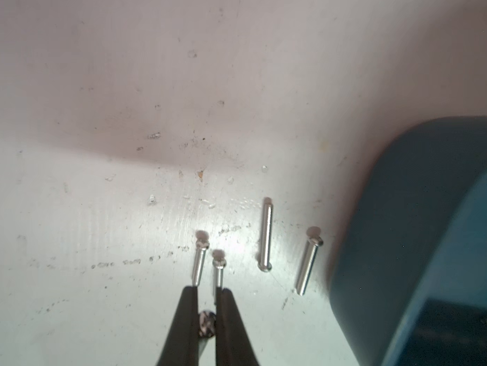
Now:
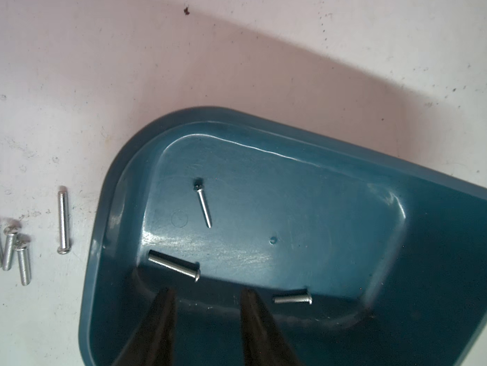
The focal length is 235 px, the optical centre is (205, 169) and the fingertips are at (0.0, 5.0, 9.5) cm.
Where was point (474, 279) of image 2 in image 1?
out of view
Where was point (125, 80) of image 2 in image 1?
[353, 75]
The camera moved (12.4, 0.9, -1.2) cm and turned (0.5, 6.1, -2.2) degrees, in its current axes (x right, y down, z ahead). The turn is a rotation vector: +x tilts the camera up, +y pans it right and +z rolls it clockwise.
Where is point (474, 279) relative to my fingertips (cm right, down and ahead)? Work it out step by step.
Match in image 1: out of view, so can't triangulate
Depth by eye ≈ 15.8 cm
Right of the camera ≈ 18.1 cm
Down from the camera ≈ 7.0 cm
Offset = (right, down, depth) - fingertips = (18.1, 7.0, 15.8) - (0.0, 5.0, 9.5) = (18.1, 2.0, 6.3) cm
Between the fingers? no
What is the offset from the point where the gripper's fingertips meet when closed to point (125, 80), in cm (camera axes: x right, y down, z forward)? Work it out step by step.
Match in image 1: (353, 75)
Lens distortion: small
Without the rotation = (353, 75) rotated by (-0.5, -6.1, 2.2) degrees = (323, 88)
Shift in x = 323 - 125 = 198 px
Pixels from centre = 323 - 205 = 118 px
Depth = (focal length × move right - pixels from centre × move ahead) / shift = (235 × 12.4 - 118 × (-1.2)) / 198 = (2914 - (-141.6)) / 198 = 3055.6 / 198 = 15.4 cm
Right of the camera ≈ -5.3 cm
Down from the camera ≈ -5.4 cm
Offset = (right, down, depth) - fingertips = (-5.3, -5.4, 15.4) - (0.0, 5.0, 9.5) = (-5.3, -10.4, 5.9) cm
Between the fingers? no
